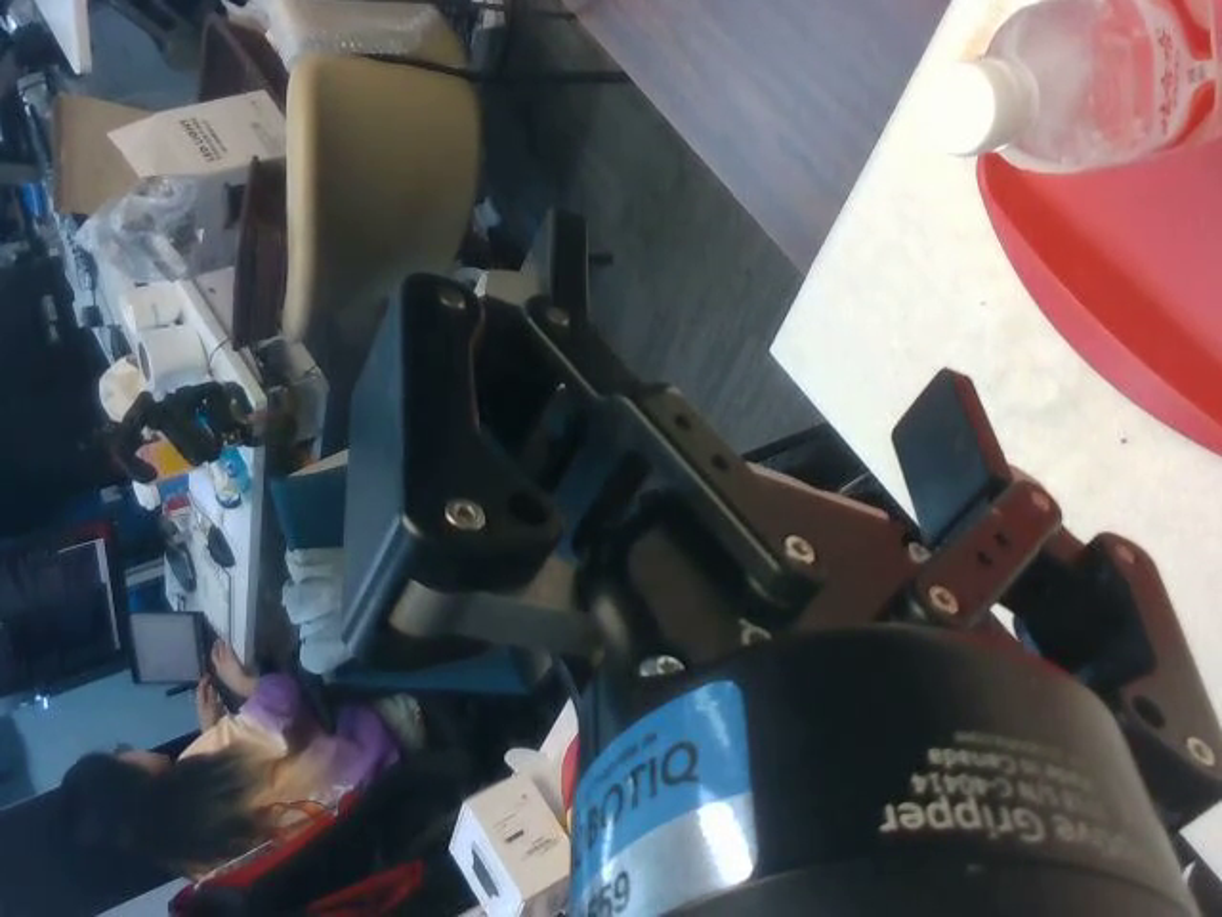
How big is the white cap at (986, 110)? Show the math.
Real size ~ 3.0 cm
Edges: (975, 61), (995, 148)
Size in the image = sqrt((995 - 975)**2 + (148 - 61)**2) = 89 px
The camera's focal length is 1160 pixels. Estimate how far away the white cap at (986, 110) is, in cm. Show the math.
Depth = focal length * real size / size in the image = 1160 * 3.0 / 89 = 39.1 cm
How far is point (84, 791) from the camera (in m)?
2.809
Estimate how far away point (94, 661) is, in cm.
321.2
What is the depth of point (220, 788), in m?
2.756
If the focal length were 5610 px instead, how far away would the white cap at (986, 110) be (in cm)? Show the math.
Depth = focal length * real size / size in the image = 5610 * 3.0 / 89 = 189.1 cm
